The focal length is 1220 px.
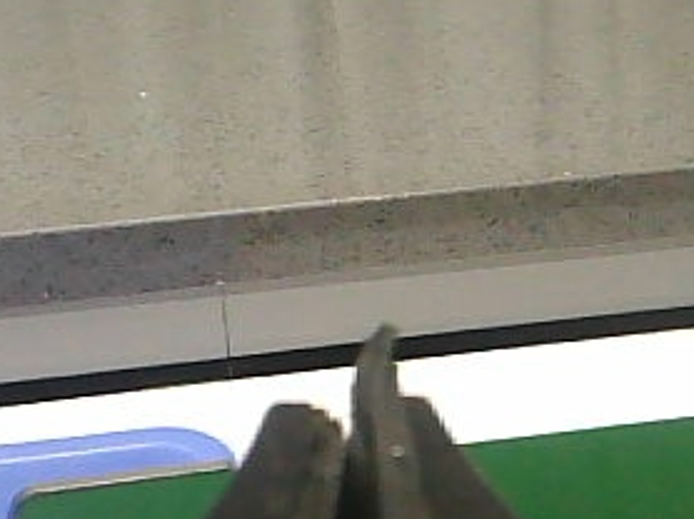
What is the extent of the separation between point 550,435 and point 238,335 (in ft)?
0.729

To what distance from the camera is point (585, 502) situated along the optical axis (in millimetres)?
421

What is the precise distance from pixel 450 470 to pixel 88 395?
0.555 m

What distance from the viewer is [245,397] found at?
2.033 feet

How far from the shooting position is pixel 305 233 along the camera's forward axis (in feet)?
1.978

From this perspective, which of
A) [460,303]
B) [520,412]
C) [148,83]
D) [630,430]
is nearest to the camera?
[630,430]

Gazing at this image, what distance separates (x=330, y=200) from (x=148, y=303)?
10.6 cm

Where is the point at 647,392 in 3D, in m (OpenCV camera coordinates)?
(0.147, 0.065, 0.602)

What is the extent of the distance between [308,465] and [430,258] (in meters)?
0.516

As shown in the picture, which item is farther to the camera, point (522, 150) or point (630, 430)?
point (522, 150)

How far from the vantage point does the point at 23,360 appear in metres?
0.624

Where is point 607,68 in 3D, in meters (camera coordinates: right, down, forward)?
(0.162, -0.119, 0.757)

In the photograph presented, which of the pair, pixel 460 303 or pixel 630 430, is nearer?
pixel 630 430

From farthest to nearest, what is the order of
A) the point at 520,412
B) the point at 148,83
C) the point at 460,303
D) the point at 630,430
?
the point at 148,83 → the point at 460,303 → the point at 520,412 → the point at 630,430

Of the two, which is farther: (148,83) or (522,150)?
(148,83)

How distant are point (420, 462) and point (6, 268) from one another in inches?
20.35

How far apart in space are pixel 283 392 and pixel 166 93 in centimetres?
23.8

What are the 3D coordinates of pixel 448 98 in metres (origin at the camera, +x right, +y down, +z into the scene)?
(0.060, -0.096, 0.726)

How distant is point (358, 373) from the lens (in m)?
0.131

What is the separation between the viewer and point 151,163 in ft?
2.155

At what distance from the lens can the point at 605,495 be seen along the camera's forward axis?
423 mm

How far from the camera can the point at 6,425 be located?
2.005 ft

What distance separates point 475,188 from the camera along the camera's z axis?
23.75 inches
